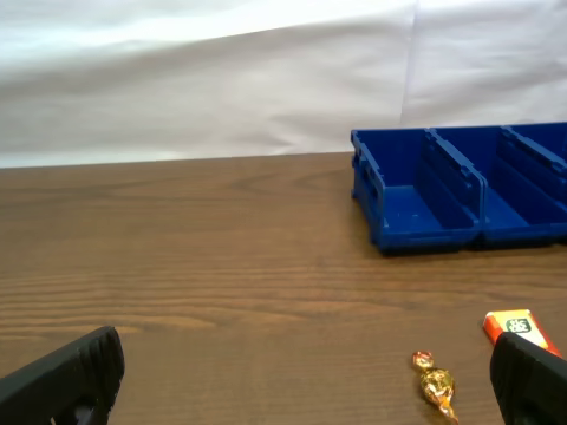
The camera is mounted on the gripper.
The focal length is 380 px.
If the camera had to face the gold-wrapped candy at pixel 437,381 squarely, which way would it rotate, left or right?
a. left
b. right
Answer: b. right
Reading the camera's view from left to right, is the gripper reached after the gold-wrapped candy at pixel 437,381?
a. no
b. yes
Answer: a. no
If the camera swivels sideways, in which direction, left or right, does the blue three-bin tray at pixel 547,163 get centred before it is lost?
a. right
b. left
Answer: a. right
